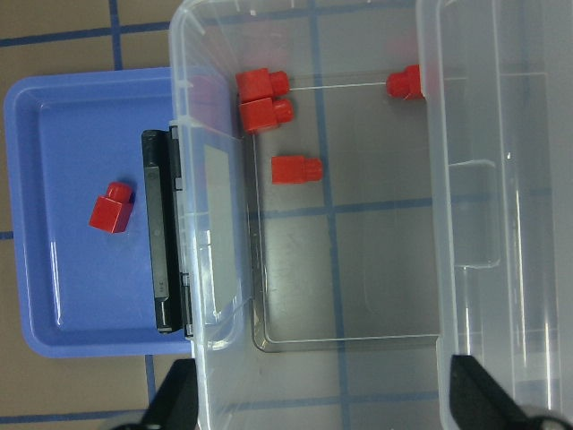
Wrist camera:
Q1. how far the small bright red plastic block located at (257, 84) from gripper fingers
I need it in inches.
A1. Looks like 14.4 inches.

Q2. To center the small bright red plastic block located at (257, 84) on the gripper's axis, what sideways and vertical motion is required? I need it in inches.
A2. You'd move 2.0 inches to the left and 6.6 inches up.

